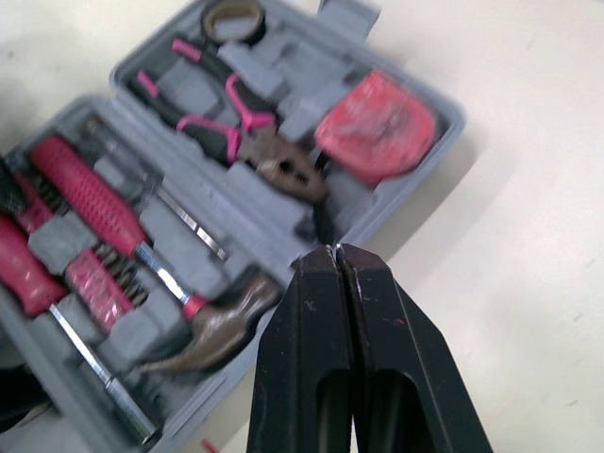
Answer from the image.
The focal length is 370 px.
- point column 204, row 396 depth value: 171 mm
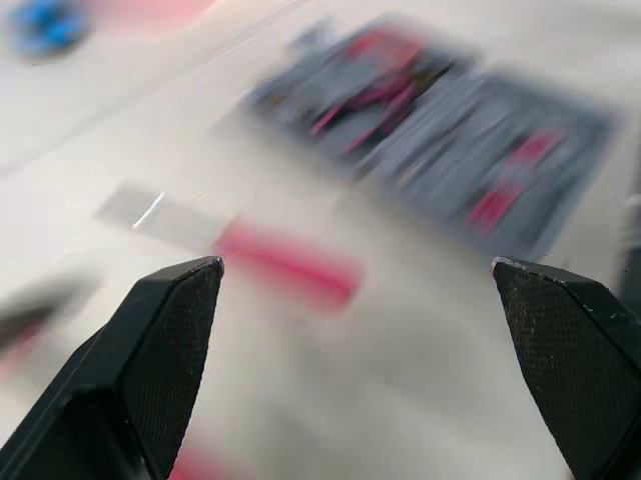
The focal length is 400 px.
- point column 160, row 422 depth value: 65 mm
